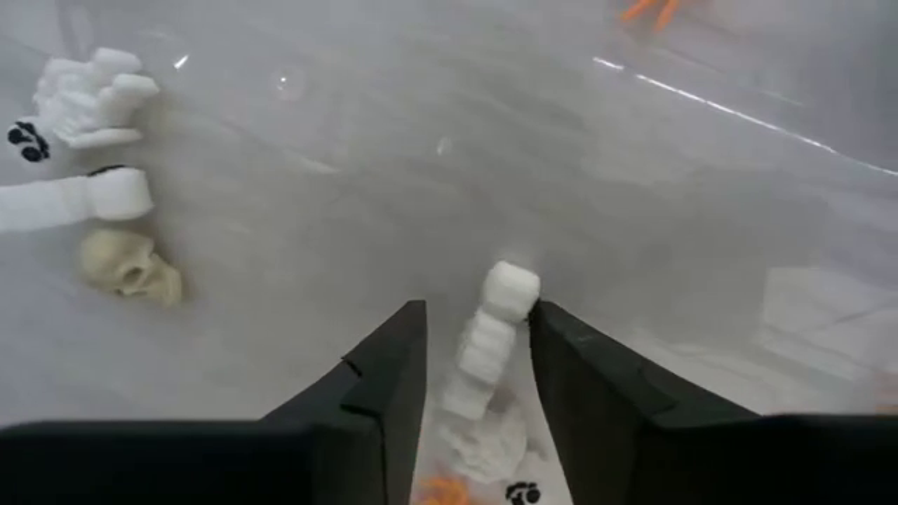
At what distance from the camera does the tan skull located at (129, 267) appear?
1: 37 cm 2: 20 cm 3: 11 cm
=> 3
Verify: width of the tan skull located at (129, 267) > 4 cm?
1: No 2: Yes
=> 1
need distance the white bone located at (63, 199) to the white bony trinket located at (494, 326)
1: 14 cm 2: 20 cm 3: 10 cm
=> 3
